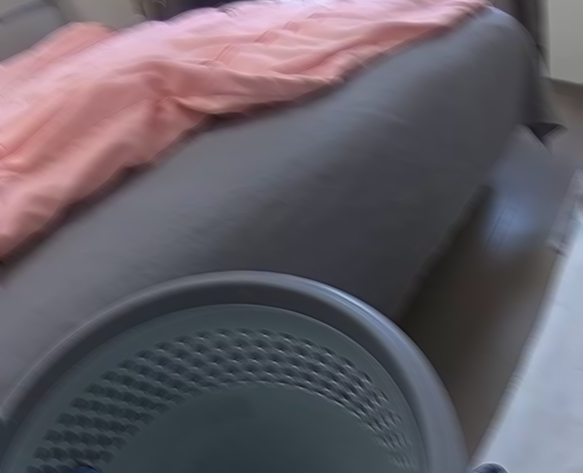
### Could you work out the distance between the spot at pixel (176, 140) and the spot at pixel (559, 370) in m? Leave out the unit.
0.372

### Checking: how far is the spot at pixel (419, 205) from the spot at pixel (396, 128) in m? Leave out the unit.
0.114

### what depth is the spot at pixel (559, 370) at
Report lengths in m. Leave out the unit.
0.194

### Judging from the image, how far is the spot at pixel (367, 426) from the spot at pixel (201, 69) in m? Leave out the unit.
0.356

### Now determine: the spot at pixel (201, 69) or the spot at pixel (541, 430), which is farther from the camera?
spot at pixel (201, 69)

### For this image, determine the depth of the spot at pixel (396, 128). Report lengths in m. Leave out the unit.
0.512

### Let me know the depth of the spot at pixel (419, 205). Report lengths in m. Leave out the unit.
0.575

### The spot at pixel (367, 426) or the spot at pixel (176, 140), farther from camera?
spot at pixel (176, 140)

